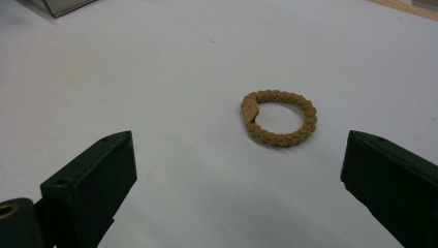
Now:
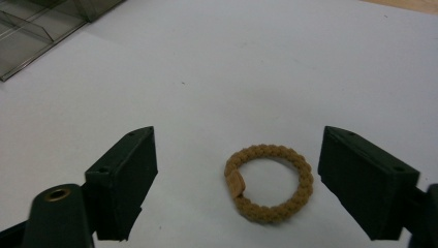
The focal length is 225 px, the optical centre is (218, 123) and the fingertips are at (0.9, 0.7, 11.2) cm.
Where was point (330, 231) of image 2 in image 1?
[326, 160]
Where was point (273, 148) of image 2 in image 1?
[285, 93]
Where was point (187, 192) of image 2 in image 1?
[206, 116]
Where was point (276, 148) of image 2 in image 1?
[288, 94]
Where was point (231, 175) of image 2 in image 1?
[247, 104]
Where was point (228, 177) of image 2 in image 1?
[244, 107]
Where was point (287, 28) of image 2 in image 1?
[308, 14]
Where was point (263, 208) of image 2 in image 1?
[272, 133]
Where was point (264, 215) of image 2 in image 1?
[272, 138]
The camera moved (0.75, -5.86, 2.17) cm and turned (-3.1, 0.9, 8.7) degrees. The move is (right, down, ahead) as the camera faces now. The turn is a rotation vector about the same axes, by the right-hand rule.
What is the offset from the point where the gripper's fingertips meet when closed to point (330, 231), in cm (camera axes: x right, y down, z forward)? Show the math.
Same point in image 1: (326, 160)
Lens distortion: small
Without the rotation = (326, 160) rotated by (3.1, -0.9, -8.7) degrees = (324, 131)
Shift in y = 131 - 231 = -100 px
Pixels from centre = 131 - 123 = 8 px
Depth = (focal length * move down - pixels from centre * move ahead) / shift = (225 * (-5.86) - 8 * 2.17) / (-100) = (-1318.5 - 17.36) / (-100) = -1335.86 / (-100) = 13.4 cm
Right of the camera = (x - centre x) * depth / focal length = (330 - 218) * 13.4 / 225 = 6.7 cm
Down from the camera = (y - centre y) * depth / focal length = (231 - 123) * 13.4 / 225 = 6.4 cm
From the fingertips = (right, down, depth) - fingertips = (6.7, 6.4, 13.4) - (0.9, 0.7, 11.2) = (5.8, 5.7, 2.2) cm
Between the fingers? no
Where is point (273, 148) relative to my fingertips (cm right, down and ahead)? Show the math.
Same point in image 1: (285, 93)
Lens distortion: small
Without the rotation = (285, 93) rotated by (3.1, -0.9, -8.7) degrees = (276, 71)
Shift in y = 71 - 148 = -77 px
Pixels from centre = 71 - 123 = -52 px
Depth = (focal length * move down - pixels from centre * move ahead) / shift = (225 * (-5.86) - (-52) * 2.17) / (-77) = (-1318.5 - (-112.84)) / (-77) = -1205.66 / (-77) = 15.7 cm
Right of the camera = (x - centre x) * depth / focal length = (273 - 218) * 15.7 / 225 = 3.8 cm
Down from the camera = (y - centre y) * depth / focal length = (148 - 123) * 15.7 / 225 = 1.7 cm
From the fingertips = (right, down, depth) - fingertips = (3.8, 1.7, 15.7) - (0.9, 0.7, 11.2) = (2.9, 1.0, 4.5) cm
Between the fingers? no
